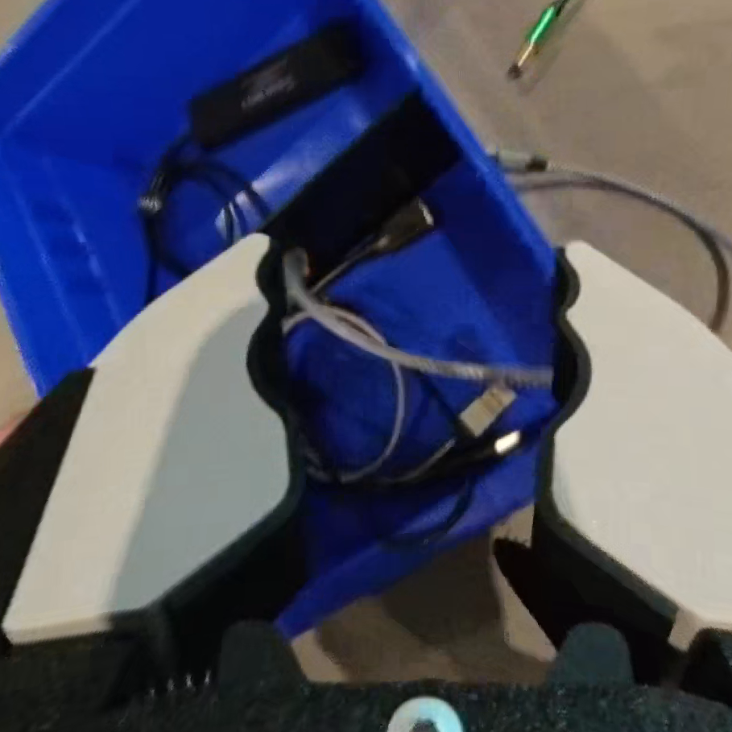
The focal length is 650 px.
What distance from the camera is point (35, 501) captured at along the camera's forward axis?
7.7cm

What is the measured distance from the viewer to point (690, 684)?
64 millimetres

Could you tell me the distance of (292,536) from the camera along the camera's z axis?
7.4 cm

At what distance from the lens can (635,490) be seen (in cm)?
7.2

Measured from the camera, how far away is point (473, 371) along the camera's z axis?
0.287 metres

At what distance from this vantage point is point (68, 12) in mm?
300

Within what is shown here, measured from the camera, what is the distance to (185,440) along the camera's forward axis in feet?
0.272

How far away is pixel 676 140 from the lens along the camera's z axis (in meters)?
0.263

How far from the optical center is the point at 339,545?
1.130 feet
